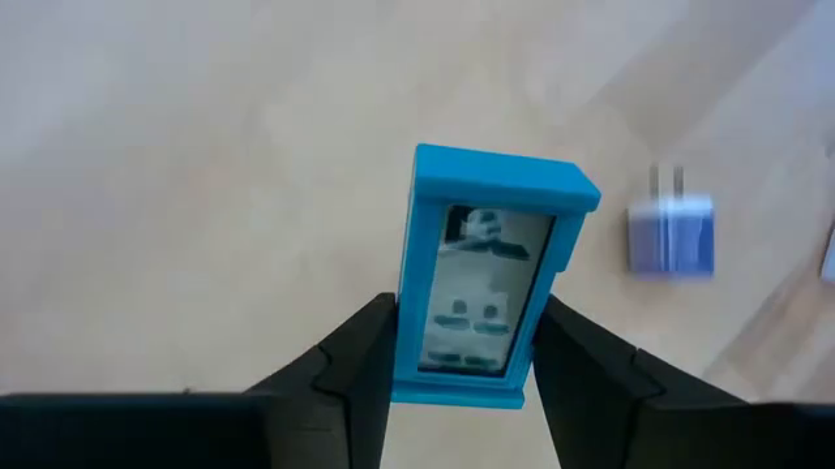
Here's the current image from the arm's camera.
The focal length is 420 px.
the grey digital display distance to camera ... 87 millimetres
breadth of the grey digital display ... 22 millimetres
